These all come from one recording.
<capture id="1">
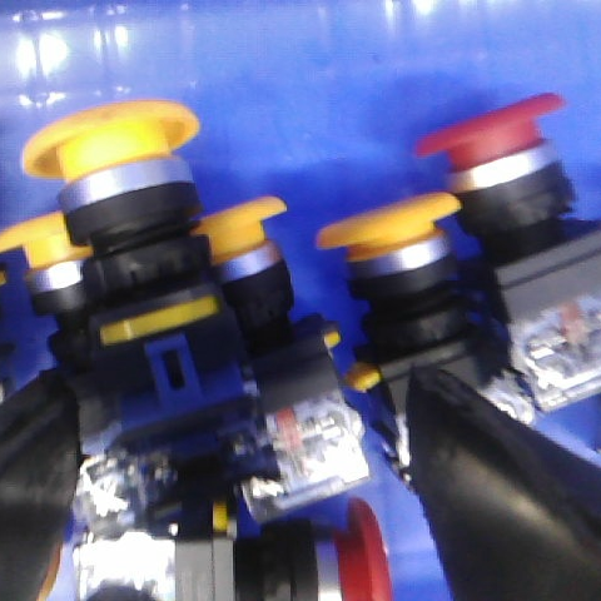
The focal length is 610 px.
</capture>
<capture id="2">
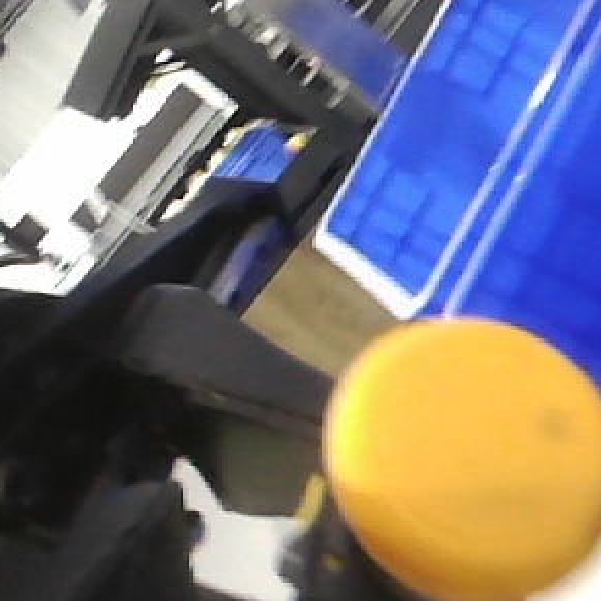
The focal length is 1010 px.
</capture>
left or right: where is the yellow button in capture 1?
left

